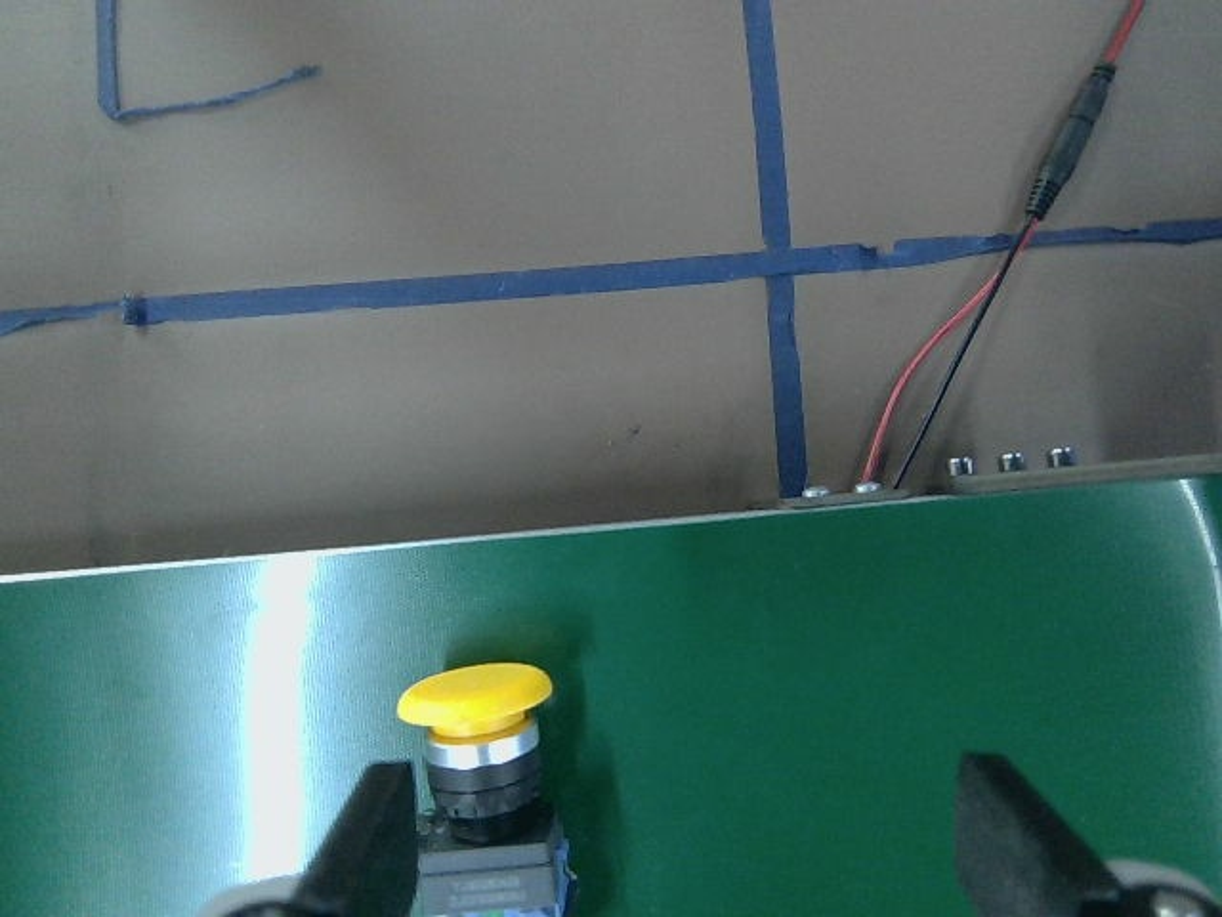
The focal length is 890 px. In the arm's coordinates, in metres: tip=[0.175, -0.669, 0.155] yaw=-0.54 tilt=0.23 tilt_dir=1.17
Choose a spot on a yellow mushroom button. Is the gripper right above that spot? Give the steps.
Yellow mushroom button: pixel (468, 702)
Where the gripper would land: (669, 704)
Offset right in the picture ≈ -0.051 m
Offset up in the picture ≈ 0.004 m
Picture right, in the arm's axes = (cos(yaw), sin(yaw)) = (cos(-0.54), sin(-0.54)) = (0.858, -0.514)
Picture up, in the arm's axes = (-sin(yaw), cos(yaw)) = (0.514, 0.858)
Move = offset right × picture right + offset up × picture up = -0.051 × (0.858, -0.514) + 0.004 × (0.514, 0.858) = (-0.042, 0.030) m
Goal = tip + move = (0.175, -0.669) + (-0.042, 0.030) = (0.133, -0.639) m
Distance to move = √((-0.042)² + 0.030²) = 0.052 m
Lined up (within 0.02 m)? 0.052 ≥ 0.02, so no
